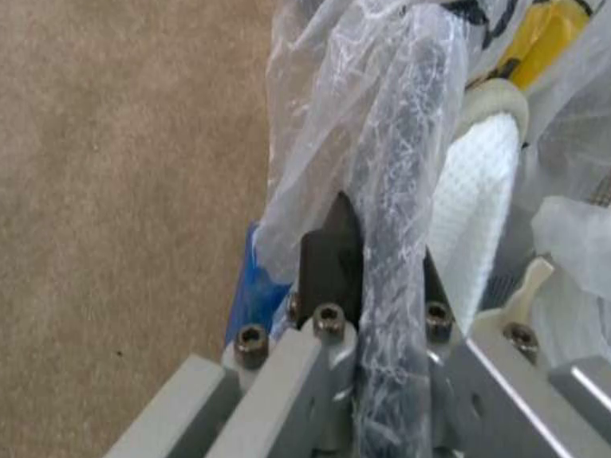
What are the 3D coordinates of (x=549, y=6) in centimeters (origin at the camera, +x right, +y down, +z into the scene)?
(7.8, -5.3, 12.0)

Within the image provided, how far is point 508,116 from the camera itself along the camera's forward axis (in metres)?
0.135

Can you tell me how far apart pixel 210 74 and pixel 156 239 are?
0.189 meters

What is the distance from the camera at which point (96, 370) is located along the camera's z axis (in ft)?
1.182

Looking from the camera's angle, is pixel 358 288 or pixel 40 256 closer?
pixel 358 288

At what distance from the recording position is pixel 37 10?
0.499 metres

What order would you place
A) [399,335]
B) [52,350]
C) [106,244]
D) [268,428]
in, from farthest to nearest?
1. [106,244]
2. [52,350]
3. [399,335]
4. [268,428]

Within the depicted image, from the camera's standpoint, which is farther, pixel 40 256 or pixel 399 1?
pixel 40 256

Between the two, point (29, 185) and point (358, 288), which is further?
point (29, 185)

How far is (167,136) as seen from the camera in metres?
0.466

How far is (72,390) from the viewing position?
0.351 m

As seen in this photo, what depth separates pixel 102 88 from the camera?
1.553ft

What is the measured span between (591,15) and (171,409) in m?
0.152

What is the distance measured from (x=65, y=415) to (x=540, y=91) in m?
0.392

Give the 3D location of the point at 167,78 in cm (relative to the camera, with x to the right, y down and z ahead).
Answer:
(-17.4, -14.3, 49.7)

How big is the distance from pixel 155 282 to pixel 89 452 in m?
0.125

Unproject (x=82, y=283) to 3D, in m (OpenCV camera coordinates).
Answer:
(-0.216, 0.040, 0.386)

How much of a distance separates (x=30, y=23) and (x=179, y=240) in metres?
0.294

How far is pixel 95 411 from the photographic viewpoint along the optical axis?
1.143 ft

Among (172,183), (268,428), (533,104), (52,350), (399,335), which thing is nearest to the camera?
(268,428)

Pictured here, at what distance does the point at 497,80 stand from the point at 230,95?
419 mm

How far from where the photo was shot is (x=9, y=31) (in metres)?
0.479

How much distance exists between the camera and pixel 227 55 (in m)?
0.531
